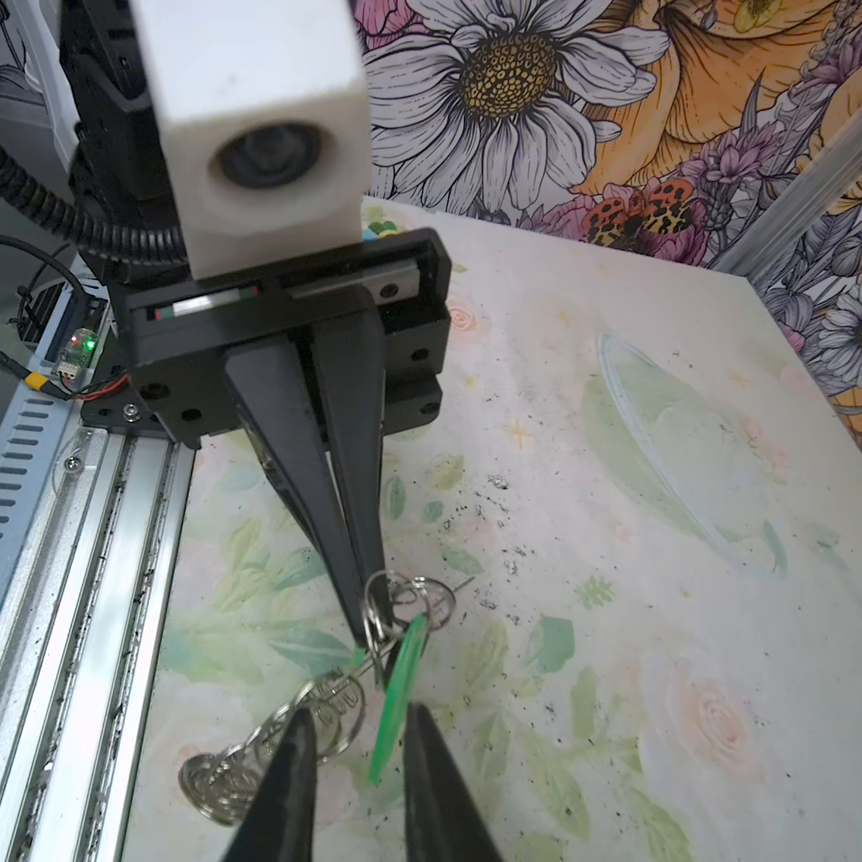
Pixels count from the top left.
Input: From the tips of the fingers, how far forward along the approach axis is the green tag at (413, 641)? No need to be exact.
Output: 2 cm
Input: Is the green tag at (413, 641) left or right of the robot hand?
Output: right
